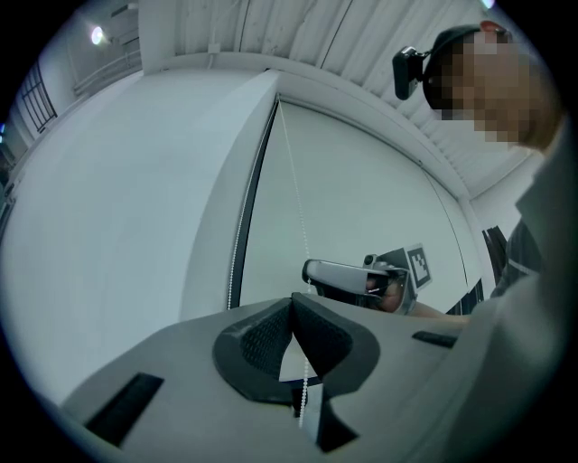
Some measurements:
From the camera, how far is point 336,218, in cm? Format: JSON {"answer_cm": 41.8}
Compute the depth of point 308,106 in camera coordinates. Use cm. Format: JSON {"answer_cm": 75.8}
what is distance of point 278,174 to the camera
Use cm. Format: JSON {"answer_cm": 43.1}
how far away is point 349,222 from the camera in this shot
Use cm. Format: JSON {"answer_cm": 42.7}
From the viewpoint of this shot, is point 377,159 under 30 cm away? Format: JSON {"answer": false}
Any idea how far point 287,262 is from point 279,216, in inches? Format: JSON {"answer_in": 5.0}
